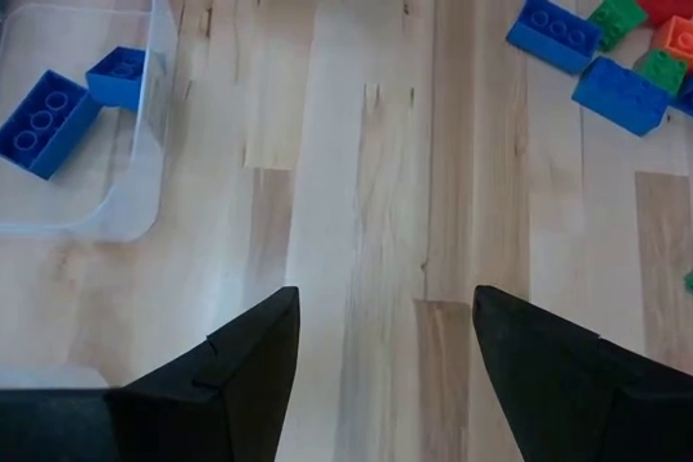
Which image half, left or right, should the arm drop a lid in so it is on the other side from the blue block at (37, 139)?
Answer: Right
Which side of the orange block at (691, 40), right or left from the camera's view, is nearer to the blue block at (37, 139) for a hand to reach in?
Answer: Left
